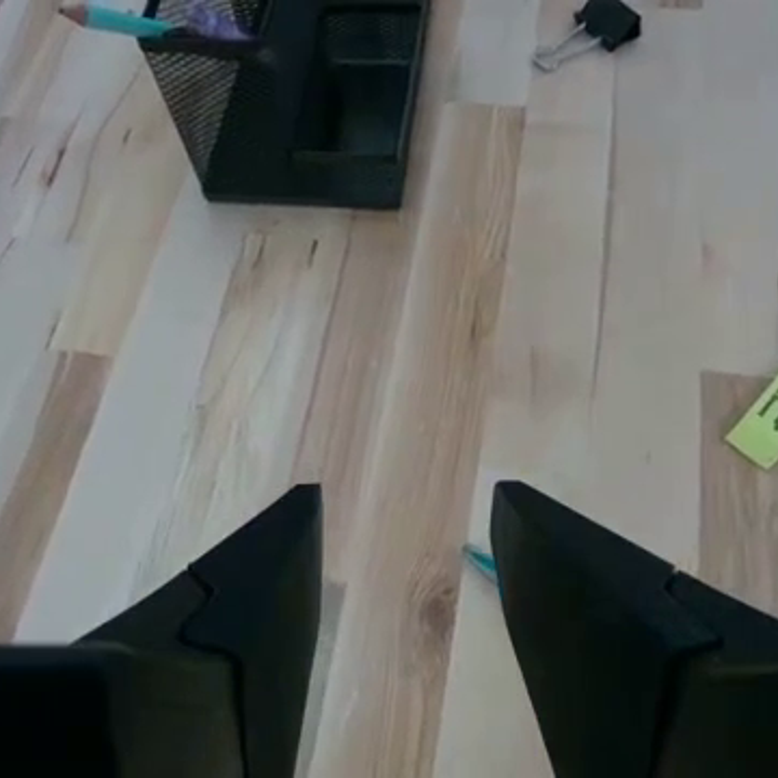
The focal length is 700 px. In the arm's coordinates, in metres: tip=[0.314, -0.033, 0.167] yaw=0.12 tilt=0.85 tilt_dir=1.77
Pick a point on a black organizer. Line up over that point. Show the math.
Black organizer: at (288, 100)
Where the gripper would land: (417, 668)
Error right in the picture ≈ -0.048 m
Error up in the picture ≈ 0.239 m
Picture right, in the arm's axes = (cos(yaw), sin(yaw)) = (cos(0.12), sin(0.12)) = (0.993, 0.120)
Picture up, in the arm's axes = (-sin(yaw), cos(yaw)) = (-0.120, 0.993)
Move = error right × picture right + error up × picture up = -0.048 × (0.993, 0.120) + 0.239 × (-0.120, 0.993) = (-0.076, 0.232) m
Goal = tip + move = (0.314, -0.033) + (-0.076, 0.232) = (0.238, 0.199) m
Length of the move = √((-0.076)² + 0.232²) = 0.244 m
Already lined up (within 0.02 m)? 0.244 ≥ 0.02, so no
